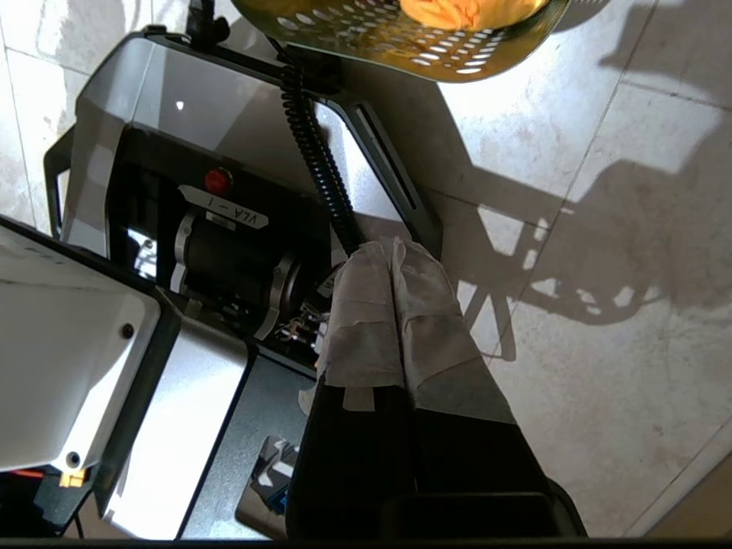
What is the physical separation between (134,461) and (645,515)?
818 millimetres

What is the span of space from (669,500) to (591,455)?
135mm

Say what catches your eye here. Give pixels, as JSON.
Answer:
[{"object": "basket", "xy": [391, 38]}]

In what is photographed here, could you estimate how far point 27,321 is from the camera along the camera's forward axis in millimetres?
284

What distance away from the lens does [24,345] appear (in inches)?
11.33

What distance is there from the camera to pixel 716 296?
0.64 m

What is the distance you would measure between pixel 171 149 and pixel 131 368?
12.11 inches

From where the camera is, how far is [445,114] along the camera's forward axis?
26.15 inches

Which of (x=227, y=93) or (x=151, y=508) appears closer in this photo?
(x=151, y=508)

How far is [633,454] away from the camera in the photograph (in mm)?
775

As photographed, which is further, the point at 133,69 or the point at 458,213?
the point at 458,213

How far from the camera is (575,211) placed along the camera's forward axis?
660mm

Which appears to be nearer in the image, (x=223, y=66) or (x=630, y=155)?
(x=223, y=66)

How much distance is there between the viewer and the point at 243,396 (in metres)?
0.33

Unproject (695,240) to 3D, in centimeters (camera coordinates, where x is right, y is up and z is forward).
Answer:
(41.1, 4.3, 62.4)

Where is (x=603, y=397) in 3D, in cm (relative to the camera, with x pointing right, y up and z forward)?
(35.9, -18.5, 75.3)

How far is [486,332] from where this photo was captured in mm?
777

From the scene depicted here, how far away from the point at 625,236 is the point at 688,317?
0.14 meters
